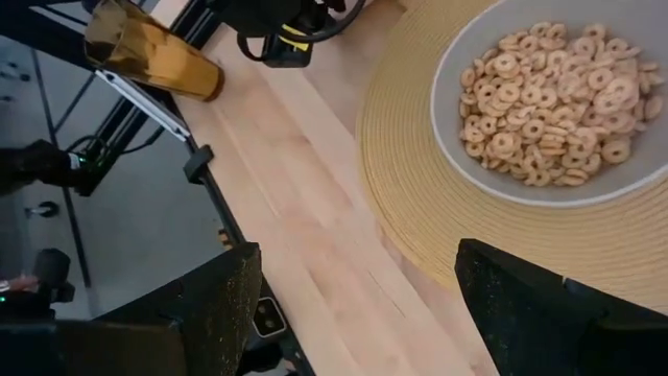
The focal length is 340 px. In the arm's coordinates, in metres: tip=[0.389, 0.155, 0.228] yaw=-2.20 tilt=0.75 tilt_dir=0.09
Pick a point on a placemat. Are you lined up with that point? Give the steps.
Placemat: pixel (438, 218)
Where the gripper would land, going straight down: (479, 251)
Error right in the image ≈ -0.035 m
Error up in the image ≈ 0.031 m
Image right, in the arm's axes = (cos(yaw), sin(yaw)) = (cos(-2.20), sin(-2.20)) = (-0.589, -0.808)
Image up, in the arm's axes = (-sin(yaw), cos(yaw)) = (0.808, -0.589)
Move = error right × image right + error up × image up = -0.035 × (-0.589, -0.808) + 0.031 × (0.808, -0.589) = (0.046, 0.010) m
Target = tip + move = (0.389, 0.155) + (0.046, 0.010) = (0.435, 0.165) m
Distance to move = √(0.046² + 0.010²) = 0.047 m
Lined up (within 0.02 m)? 0.047 ≥ 0.02, so no
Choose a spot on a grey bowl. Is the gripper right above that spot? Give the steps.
Grey bowl: pixel (552, 99)
Where the gripper would land, going straight down: (479, 251)
Error right in the image ≈ 0.067 m
Error up in the image ≈ 0.113 m
Image right, in the arm's axes = (cos(yaw), sin(yaw)) = (cos(-2.20), sin(-2.20)) = (-0.589, -0.808)
Image up, in the arm's axes = (-sin(yaw), cos(yaw)) = (0.808, -0.589)
Move = error right × image right + error up × image up = 0.067 × (-0.589, -0.808) + 0.113 × (0.808, -0.589) = (0.052, -0.121) m
Target = tip + move = (0.389, 0.155) + (0.052, -0.121) = (0.441, 0.034) m
Distance to move = √(0.052² + (-0.121)²) = 0.132 m
Lined up (within 0.02 m)? 0.132 ≥ 0.02, so no
